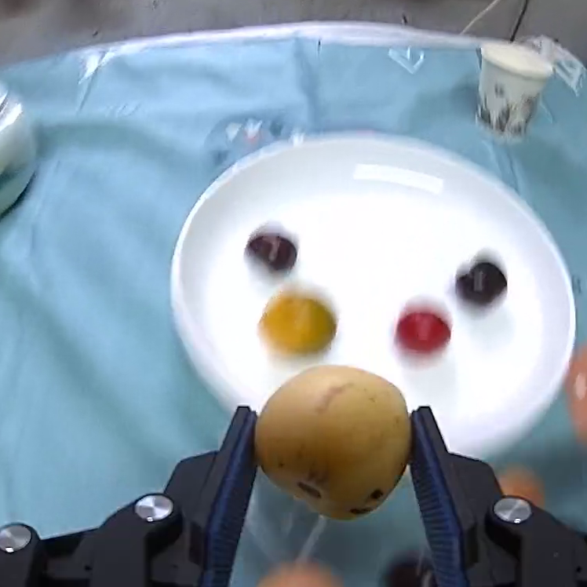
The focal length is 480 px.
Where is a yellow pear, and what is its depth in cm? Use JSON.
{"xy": [331, 452], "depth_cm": 9.8}
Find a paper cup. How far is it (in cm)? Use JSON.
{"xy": [512, 91], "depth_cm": 39.1}
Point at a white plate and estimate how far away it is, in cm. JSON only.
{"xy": [519, 236], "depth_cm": 33.2}
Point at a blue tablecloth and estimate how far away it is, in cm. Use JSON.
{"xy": [56, 346], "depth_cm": 26.4}
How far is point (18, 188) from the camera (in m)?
0.32
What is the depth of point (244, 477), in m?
0.10
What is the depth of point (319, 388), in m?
0.10
